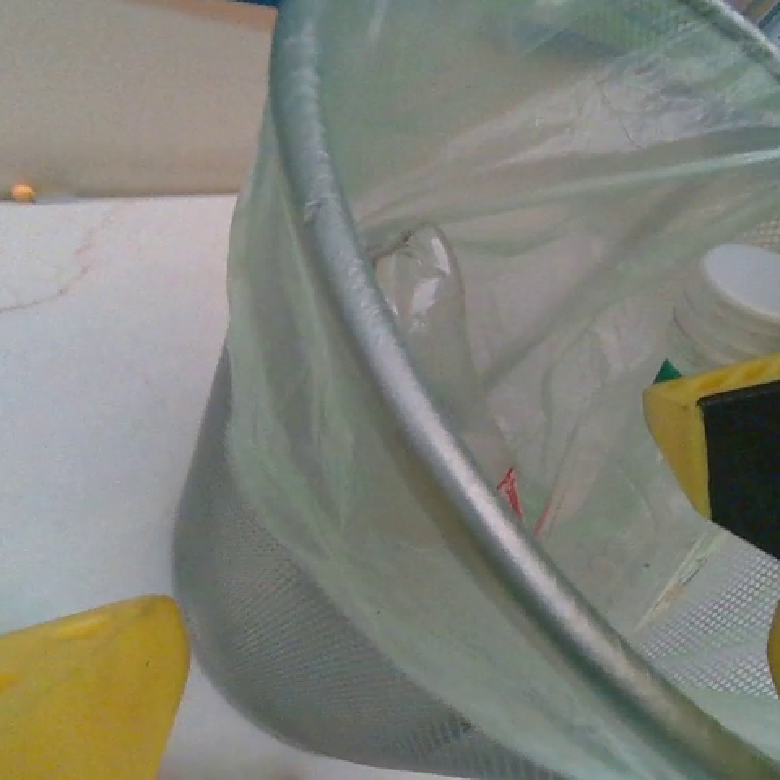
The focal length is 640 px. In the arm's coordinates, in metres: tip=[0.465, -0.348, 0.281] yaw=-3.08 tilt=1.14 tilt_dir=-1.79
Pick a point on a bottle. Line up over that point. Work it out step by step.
Bottle: at (420, 275)
Going straight down, the gripper lands at: (476, 626)
Gap right in the image ≈ 0.023 m (as if seen from straight overhead; perspective puts the point's pixel left of the landing spot)
Gap up in the image ≈ 0.153 m
Image right, in the arm's axes = (cos(yaw), sin(yaw)) = (cos(-3.08), sin(-3.08)) = (-0.998, -0.062)
Image up, in the arm's axes = (-sin(yaw), cos(yaw)) = (0.062, -0.998)
Move = gap right × image right + gap up × image up = 0.023 × (-0.998, -0.062) + 0.153 × (0.062, -0.998) = (-0.013, -0.154) m
Goal = tip + move = (0.465, -0.348) + (-0.013, -0.154) = (0.452, -0.502) m
Distance to move = √((-0.013)² + (-0.154)²) = 0.155 m
Lined up before the move (within 0.02 m)? 0.155 ≥ 0.02, so no
